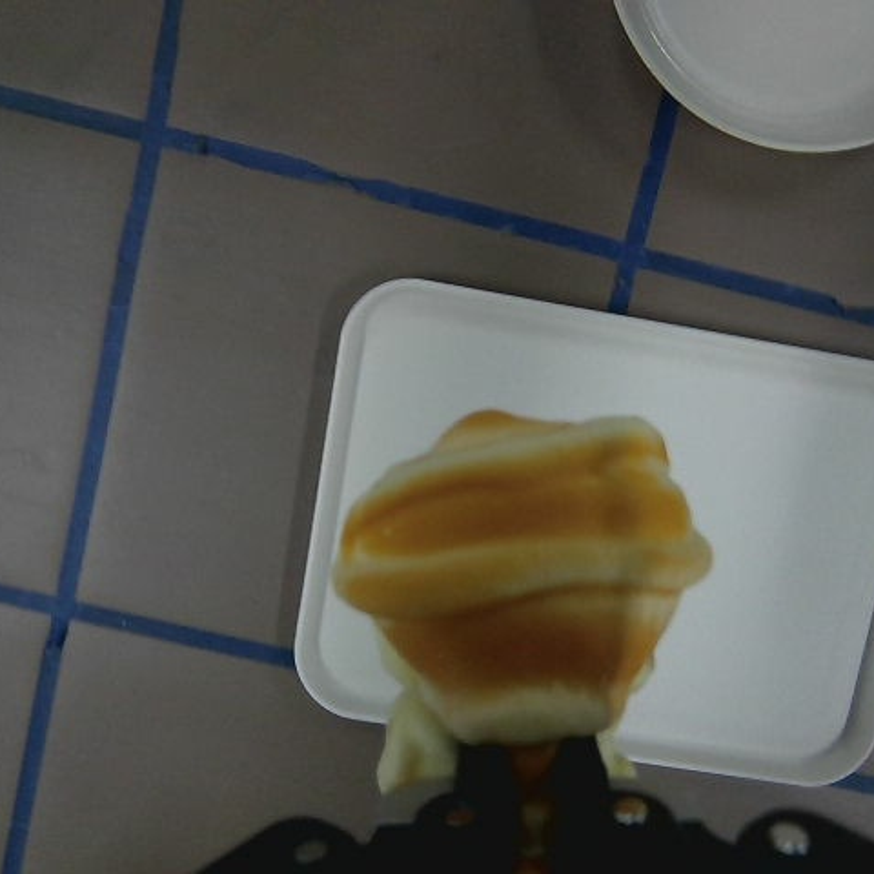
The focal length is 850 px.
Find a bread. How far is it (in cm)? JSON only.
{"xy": [519, 559], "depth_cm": 12.7}
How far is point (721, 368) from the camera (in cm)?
42.0
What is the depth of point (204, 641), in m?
0.433
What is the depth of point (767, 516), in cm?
43.1
